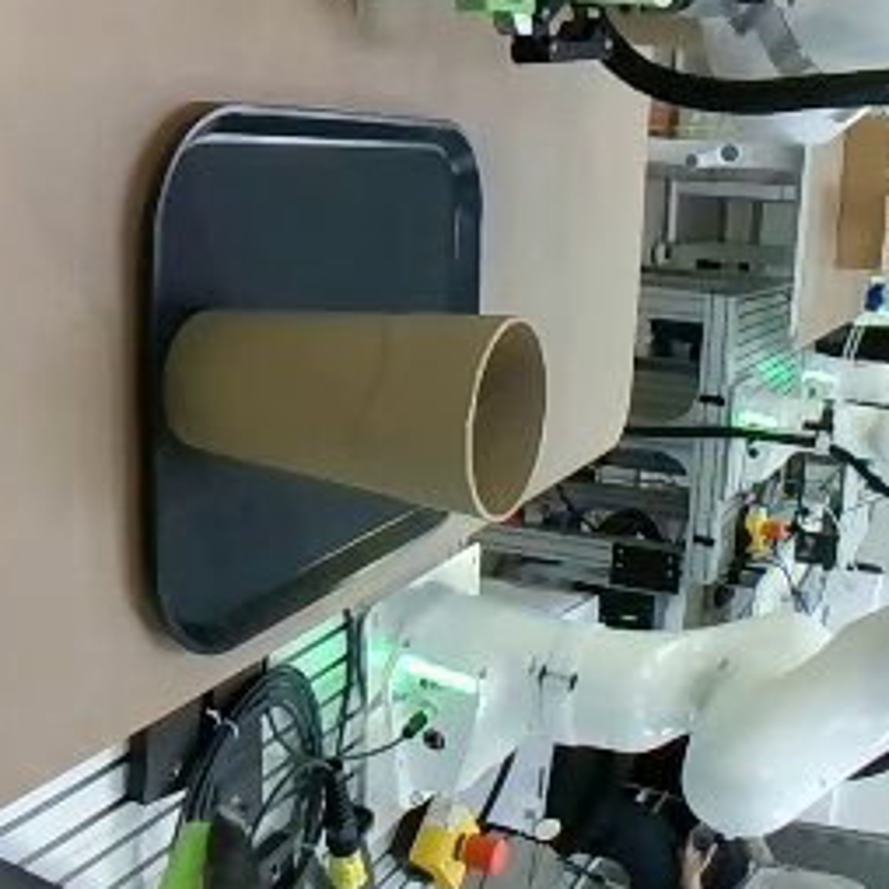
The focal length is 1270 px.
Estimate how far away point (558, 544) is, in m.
2.670
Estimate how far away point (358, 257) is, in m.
0.707
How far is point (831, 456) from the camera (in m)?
2.584
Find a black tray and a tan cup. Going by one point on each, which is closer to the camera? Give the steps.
Black tray: pixel (285, 208), depth ≈ 63.1 cm
Tan cup: pixel (400, 407), depth ≈ 50.1 cm
Depths: 50.1 < 63.1
Answer: tan cup
